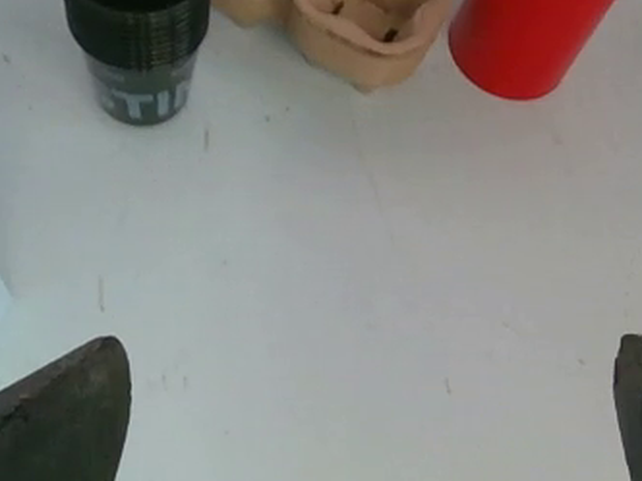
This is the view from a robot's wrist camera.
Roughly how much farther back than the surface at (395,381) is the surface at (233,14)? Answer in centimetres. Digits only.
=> 8.6
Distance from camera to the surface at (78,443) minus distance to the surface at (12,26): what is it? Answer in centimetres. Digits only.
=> -50.9
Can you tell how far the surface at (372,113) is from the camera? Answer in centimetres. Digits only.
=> 65.2
